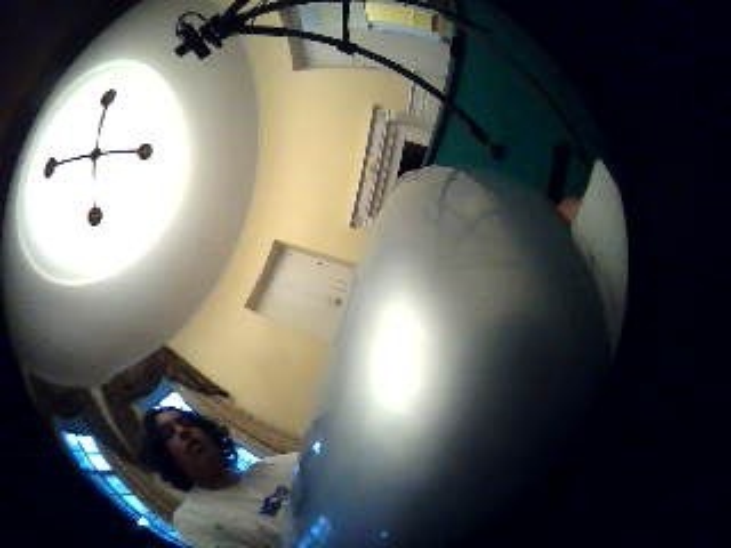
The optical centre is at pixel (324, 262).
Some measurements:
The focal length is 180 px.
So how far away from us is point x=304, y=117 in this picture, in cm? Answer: From the viewpoint of this photo, point x=304, y=117 is 262 cm away.
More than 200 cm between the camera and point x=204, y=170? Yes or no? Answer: yes
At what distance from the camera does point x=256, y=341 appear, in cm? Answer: The depth of point x=256, y=341 is 279 cm.
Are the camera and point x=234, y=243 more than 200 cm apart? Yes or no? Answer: yes
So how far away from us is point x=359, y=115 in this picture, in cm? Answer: Point x=359, y=115 sits 233 cm from the camera.
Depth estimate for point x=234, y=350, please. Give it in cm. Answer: The camera sees point x=234, y=350 at a depth of 263 cm.
